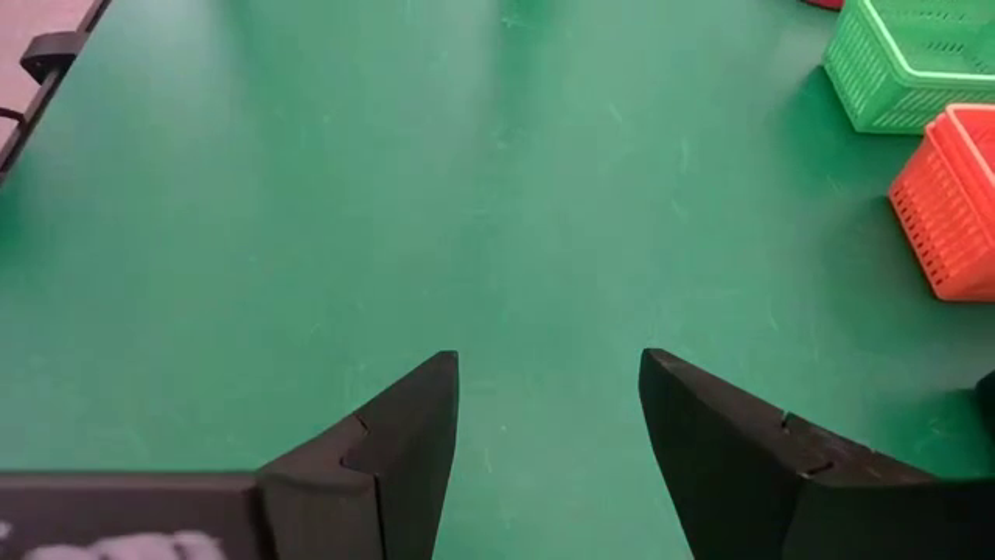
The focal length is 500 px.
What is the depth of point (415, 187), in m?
0.332
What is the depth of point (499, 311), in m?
0.292
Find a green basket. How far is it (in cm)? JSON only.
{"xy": [886, 70], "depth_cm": 34.3}
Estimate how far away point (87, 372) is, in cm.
25.9
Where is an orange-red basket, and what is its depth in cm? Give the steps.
Location: (941, 195)
Opposite edges: (942, 114), (942, 299)
Span in the image = 299 - 114 = 185 px
Physical span ≈ 11.3 cm
Depth = focal length × physical span / span in the image = 500 × 11.3 / 185 = 30.5 cm
